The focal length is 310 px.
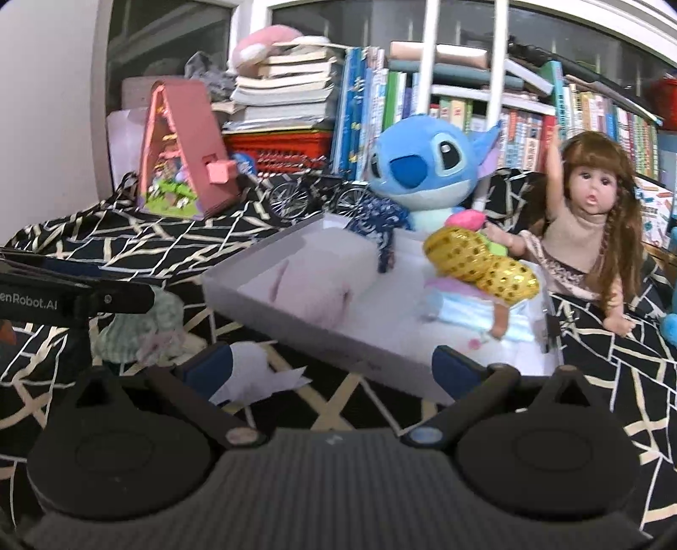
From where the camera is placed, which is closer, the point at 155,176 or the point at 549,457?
the point at 549,457

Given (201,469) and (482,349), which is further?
(482,349)

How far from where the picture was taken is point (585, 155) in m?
0.263

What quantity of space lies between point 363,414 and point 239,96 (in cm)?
54.8

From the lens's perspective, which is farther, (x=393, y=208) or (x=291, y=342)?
(x=393, y=208)

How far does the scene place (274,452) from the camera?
50 millimetres

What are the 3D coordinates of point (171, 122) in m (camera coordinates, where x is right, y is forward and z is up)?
(-0.259, 0.411, 0.233)

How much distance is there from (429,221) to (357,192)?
141 mm

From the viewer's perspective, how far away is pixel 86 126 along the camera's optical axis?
404 millimetres

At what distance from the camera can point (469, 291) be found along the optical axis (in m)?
0.231

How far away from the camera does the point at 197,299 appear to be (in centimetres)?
28.2

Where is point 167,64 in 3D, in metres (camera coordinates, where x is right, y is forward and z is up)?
(-0.388, 0.537, 0.477)

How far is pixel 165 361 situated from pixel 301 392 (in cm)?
9.2

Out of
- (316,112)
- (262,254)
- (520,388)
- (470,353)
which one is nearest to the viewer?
(520,388)

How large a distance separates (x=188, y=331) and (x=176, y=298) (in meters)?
0.040

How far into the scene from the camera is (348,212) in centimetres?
49.0

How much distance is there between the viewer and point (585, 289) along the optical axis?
0.305 metres

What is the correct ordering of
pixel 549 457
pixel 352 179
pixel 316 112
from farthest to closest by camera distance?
pixel 352 179
pixel 316 112
pixel 549 457

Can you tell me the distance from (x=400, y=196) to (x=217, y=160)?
1.096 ft

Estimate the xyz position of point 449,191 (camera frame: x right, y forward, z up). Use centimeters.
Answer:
(13.5, 34.8, 9.2)

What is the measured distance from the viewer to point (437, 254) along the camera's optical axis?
0.849 ft

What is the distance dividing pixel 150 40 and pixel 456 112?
65.5 cm

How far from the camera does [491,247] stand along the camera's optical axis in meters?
0.305
